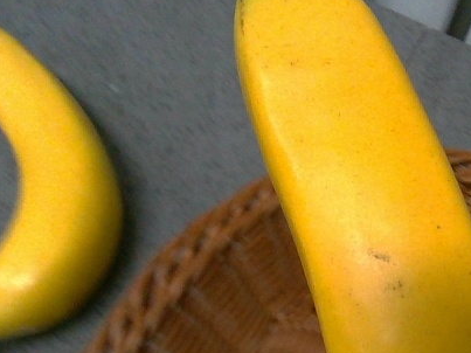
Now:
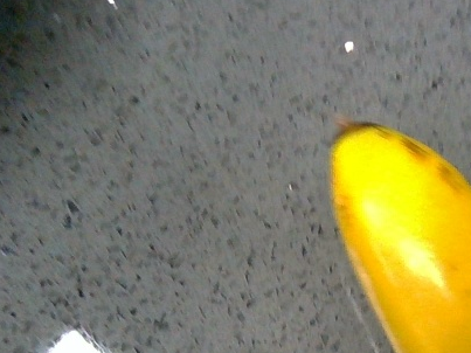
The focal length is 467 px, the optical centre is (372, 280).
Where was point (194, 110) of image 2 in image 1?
out of view
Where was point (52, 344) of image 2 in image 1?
out of view
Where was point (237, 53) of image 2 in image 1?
out of view
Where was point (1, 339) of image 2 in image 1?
out of view
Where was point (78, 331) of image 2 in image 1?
out of view
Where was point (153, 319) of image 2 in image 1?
out of view
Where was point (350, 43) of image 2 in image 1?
out of view
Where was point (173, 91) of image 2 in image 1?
out of view
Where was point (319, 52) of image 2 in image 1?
out of view
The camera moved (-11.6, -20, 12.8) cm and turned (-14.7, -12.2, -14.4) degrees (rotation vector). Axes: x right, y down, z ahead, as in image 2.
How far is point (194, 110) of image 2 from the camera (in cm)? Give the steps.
In image 1: out of view, so can't triangulate
Depth by eye ≈ 13.7 cm
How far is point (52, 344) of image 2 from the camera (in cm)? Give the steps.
In image 1: out of view, so can't triangulate
Depth by eye ≈ 12.2 cm
